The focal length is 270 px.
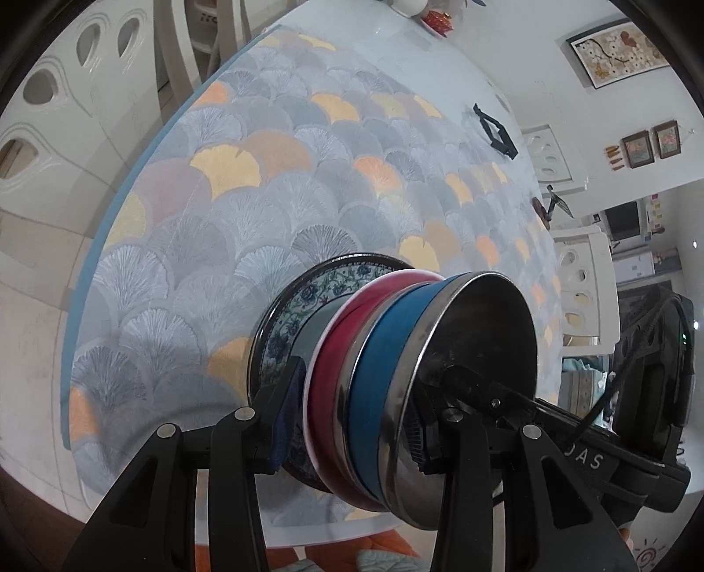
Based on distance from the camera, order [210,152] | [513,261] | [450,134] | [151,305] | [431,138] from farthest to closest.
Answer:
1. [513,261]
2. [450,134]
3. [431,138]
4. [210,152]
5. [151,305]

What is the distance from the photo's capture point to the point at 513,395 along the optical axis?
109mm

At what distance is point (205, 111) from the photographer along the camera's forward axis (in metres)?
0.16

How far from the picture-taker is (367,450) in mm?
81

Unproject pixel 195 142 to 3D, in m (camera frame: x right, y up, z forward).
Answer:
(-0.116, 0.115, 0.157)

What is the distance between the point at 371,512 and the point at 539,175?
1.01m

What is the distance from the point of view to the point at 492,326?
138 mm

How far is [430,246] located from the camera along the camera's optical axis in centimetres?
26.9

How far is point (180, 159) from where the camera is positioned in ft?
0.49

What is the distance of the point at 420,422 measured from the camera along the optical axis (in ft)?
0.26

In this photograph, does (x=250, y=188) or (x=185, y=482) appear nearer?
(x=185, y=482)

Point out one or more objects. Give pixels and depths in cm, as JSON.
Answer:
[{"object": "blue bowl", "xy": [378, 387], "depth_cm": 8.4}, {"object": "steel bowl", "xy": [484, 323], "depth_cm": 13.9}, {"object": "small stand", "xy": [541, 210], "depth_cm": 53.4}, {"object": "blue floral plate", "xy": [299, 317], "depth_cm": 16.3}, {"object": "red bowl", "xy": [334, 352], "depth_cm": 10.9}]

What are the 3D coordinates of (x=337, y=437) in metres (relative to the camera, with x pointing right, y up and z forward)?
(-0.004, -0.055, 0.093)

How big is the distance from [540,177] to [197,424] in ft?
3.41

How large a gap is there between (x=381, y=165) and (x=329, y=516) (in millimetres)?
335

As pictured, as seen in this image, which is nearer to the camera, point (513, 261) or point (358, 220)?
point (358, 220)

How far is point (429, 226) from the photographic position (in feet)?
0.90

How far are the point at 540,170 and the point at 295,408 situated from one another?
1018 millimetres
